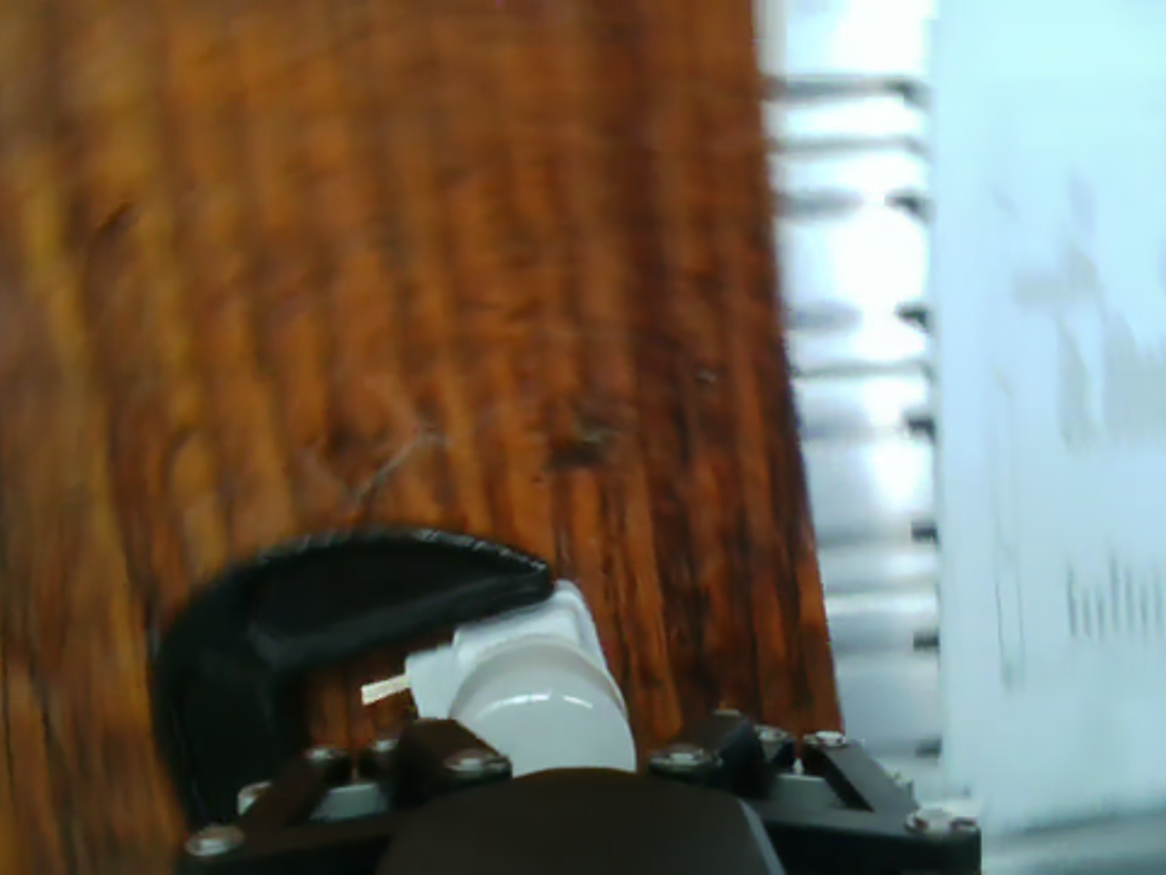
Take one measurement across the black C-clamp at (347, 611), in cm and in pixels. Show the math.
Physical span ≈ 12.2 cm
Endpoints: (158, 745), (456, 535)
Span in pixels = √((456 − 158)² + (745 − 535)²) = 365 px
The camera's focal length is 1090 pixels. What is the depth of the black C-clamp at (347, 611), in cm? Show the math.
Distance = focal length × physical span ÷ span in pixels = 1090 × 12.2 ÷ 365 = 36.4 cm
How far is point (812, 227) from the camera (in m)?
0.374
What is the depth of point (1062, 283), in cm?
37.9
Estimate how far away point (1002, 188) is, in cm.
37.6
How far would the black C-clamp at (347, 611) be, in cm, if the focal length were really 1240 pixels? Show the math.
Distance = focal length × physical span ÷ span in pixels = 1240 × 12.2 ÷ 365 = 41.4 cm
